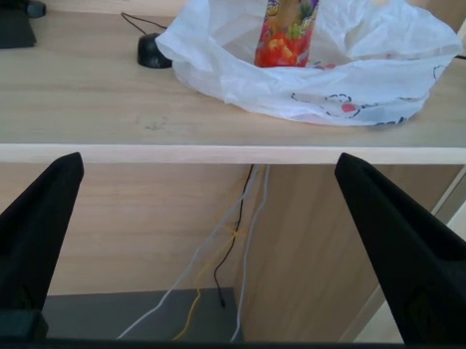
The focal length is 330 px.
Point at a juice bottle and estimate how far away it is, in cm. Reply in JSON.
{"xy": [293, 5], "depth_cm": 35.7}
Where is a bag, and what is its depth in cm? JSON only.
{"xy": [383, 49], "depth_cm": 38.6}
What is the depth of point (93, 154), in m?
0.283
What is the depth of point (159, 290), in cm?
118.1
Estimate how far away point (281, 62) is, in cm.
39.3
